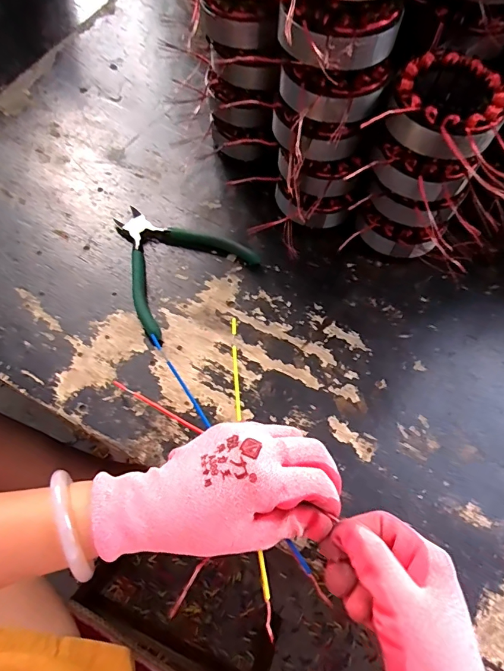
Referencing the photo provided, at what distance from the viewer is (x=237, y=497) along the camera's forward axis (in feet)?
0.80

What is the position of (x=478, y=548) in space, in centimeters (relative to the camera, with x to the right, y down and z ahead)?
(17.2, 16.3, 31.9)

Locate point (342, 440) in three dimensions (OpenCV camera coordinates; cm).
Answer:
(7.5, 8.9, 35.5)

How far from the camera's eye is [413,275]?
16.96 inches

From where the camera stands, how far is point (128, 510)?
250 millimetres

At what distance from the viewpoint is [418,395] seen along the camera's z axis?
1.242 ft

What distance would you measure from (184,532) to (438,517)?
20.4cm

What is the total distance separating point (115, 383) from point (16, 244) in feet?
0.61

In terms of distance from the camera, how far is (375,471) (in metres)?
0.34

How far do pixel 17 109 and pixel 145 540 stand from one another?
0.52 m

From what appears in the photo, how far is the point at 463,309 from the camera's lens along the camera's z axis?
1.376ft

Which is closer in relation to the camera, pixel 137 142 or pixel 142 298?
pixel 142 298

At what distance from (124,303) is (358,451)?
25.1 cm

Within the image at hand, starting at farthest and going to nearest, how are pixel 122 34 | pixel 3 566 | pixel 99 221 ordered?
1. pixel 122 34
2. pixel 99 221
3. pixel 3 566

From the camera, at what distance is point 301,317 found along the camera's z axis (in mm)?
409

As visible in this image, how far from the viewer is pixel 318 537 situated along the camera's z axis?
268mm

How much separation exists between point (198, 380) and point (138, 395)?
5.3 cm

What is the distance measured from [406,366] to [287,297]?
0.420 feet

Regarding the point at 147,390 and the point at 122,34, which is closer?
the point at 147,390

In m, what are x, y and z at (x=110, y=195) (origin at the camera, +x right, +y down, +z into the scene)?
(-0.153, -0.151, 0.466)

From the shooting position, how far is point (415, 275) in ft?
1.41

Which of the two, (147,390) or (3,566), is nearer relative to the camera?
(3,566)

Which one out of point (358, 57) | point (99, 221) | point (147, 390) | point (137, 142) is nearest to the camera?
point (358, 57)
